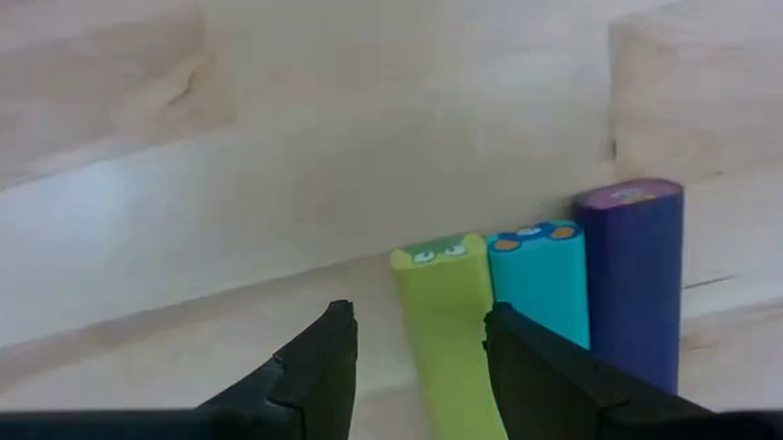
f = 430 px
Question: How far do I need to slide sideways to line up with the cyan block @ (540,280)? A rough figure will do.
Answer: Right 30 mm.

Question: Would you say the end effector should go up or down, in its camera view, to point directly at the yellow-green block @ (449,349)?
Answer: Down.

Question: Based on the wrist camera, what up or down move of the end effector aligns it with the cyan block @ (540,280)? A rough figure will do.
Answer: Up 9 mm.

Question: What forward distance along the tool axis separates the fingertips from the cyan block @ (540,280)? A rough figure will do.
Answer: Around 5 mm.

